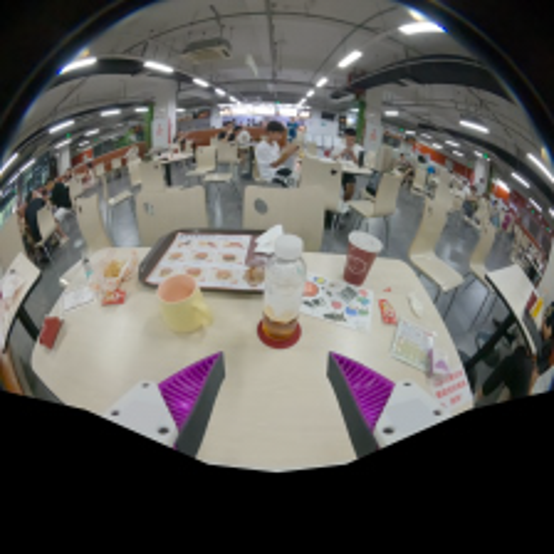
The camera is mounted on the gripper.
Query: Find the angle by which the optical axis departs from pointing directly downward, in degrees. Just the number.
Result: 50
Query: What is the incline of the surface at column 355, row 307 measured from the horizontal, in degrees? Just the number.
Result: 2
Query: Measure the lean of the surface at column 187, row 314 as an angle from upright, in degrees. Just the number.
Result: 6
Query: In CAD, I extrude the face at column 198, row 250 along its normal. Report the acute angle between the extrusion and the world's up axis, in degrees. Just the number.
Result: 3
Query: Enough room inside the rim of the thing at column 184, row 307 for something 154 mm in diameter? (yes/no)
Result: no
